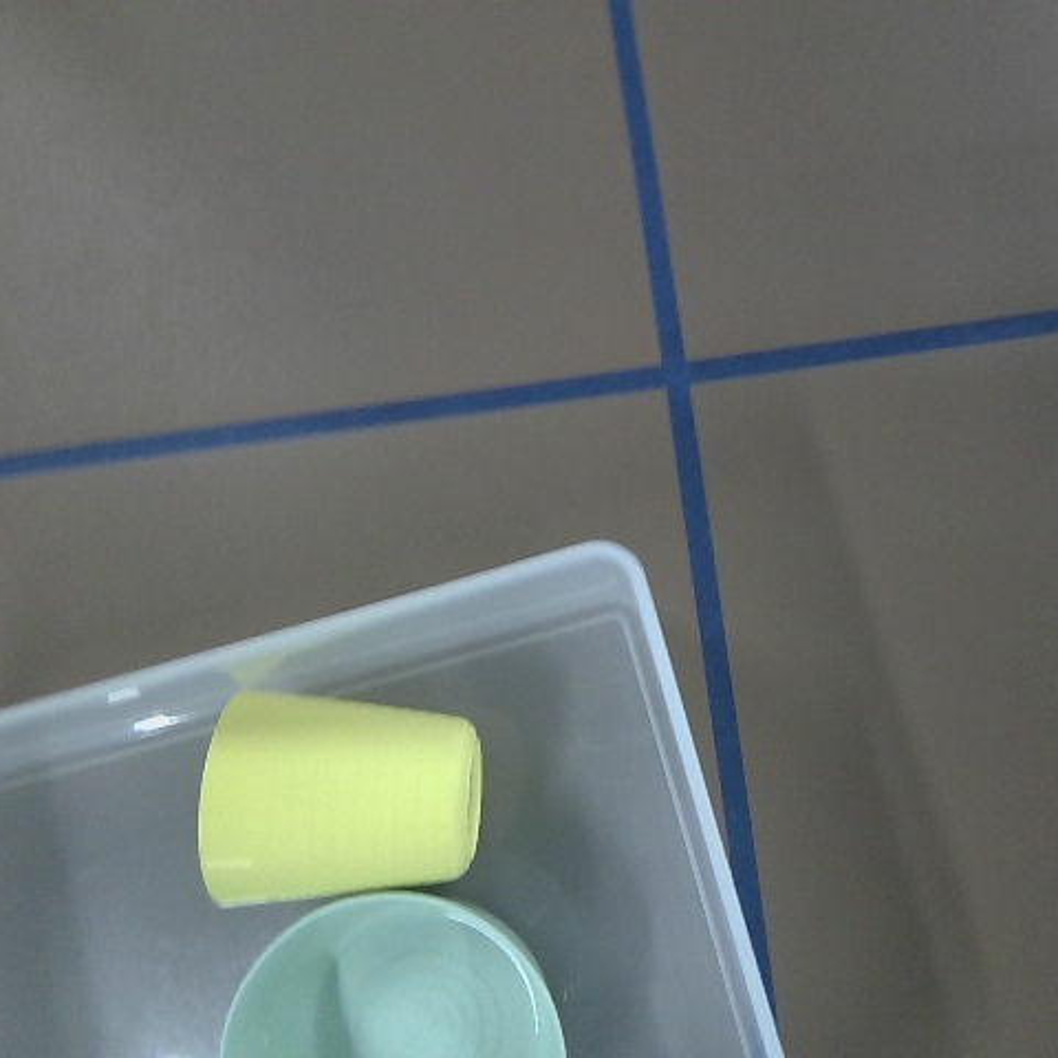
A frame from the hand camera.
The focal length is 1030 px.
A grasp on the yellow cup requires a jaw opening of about 6 cm.
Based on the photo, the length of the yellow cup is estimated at 9 cm.
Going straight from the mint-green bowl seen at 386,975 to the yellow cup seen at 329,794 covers 9 cm.
